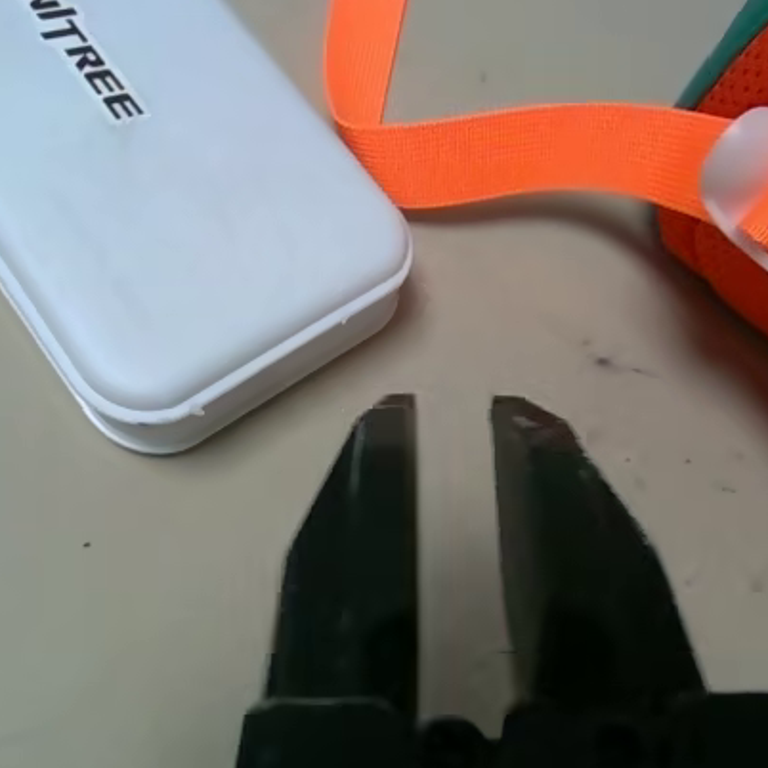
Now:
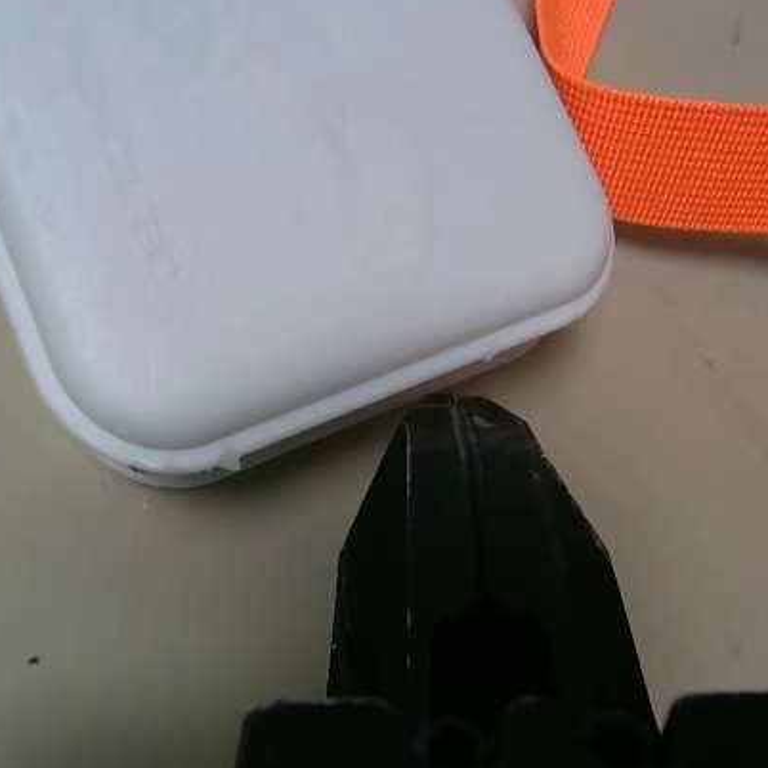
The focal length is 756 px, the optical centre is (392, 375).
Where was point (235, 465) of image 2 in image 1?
[201, 412]
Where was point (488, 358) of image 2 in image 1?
[343, 321]
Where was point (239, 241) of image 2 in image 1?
[173, 275]
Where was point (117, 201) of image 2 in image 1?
[97, 270]
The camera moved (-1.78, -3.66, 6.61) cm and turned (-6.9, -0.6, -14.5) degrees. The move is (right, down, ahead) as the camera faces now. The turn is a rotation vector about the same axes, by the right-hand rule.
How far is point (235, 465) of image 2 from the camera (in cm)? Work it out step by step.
Same point in image 1: (201, 412)
Lens distortion: small
Corrected for the turn = (201, 412) rotated by (6.9, 0.6, 14.5) degrees = (217, 274)
Parallax in y = 274 - 465 = -191 px
Pixels from centre = 274 - 375 = -101 px
Depth = (focal length * move down - pixels from centre * move ahead) / parallax = (756 * (-3.66) - (-101) * 6.61) / (-191) = (-2766.96 - (-667.61)) / (-191) = -2099.35 / (-191) = 11.0 cm
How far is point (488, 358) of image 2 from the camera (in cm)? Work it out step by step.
Same point in image 1: (343, 321)
Lens distortion: small
Corrected for the turn = (343, 321) rotated by (6.9, 0.6, 14.5) degrees = (377, 219)
Parallax in y = 219 - 358 = -139 px
Pixels from centre = 219 - 375 = -156 px
Depth = (focal length * move down - pixels from centre * move ahead) / parallax = (756 * (-3.66) - (-156) * 6.61) / (-139) = (-2766.96 - (-1031.16)) / (-139) = -1735.8 / (-139) = 12.5 cm
